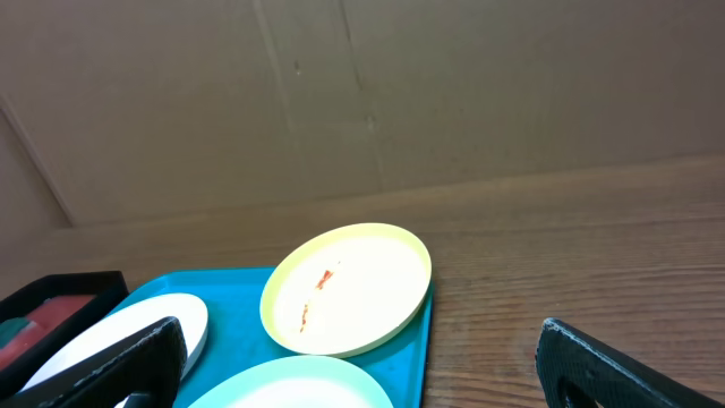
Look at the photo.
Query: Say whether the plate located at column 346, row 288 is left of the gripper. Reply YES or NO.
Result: YES
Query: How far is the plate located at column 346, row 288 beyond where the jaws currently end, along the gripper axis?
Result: Roughly 0.255 metres.
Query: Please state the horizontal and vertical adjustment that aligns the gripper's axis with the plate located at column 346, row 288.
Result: 0.016 metres left and 0.181 metres down.
